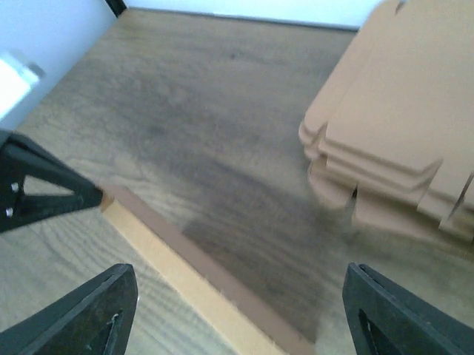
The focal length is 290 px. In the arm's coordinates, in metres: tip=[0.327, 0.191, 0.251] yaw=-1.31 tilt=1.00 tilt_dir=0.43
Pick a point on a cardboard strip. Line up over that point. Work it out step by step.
Cardboard strip: at (241, 317)
Where the gripper would land: (300, 327)
Error right in the image ≈ -0.026 m
Error up in the image ≈ -0.001 m
Image right, in the arm's axes = (cos(yaw), sin(yaw)) = (cos(-1.31), sin(-1.31)) = (0.258, -0.966)
Image up, in the arm's axes = (-sin(yaw), cos(yaw)) = (0.966, 0.258)
Move = error right * image right + error up * image up = -0.026 * (0.258, -0.966) + (-0.001) * (0.966, 0.258) = (-0.008, 0.025) m
Goal = tip + move = (0.327, 0.191) + (-0.008, 0.025) = (0.319, 0.216) m
Distance to move = sqrt((-0.008)^2 + 0.025^2) = 0.026 m
Lined up already (within 0.02 m)? 0.026 >= 0.02, so no
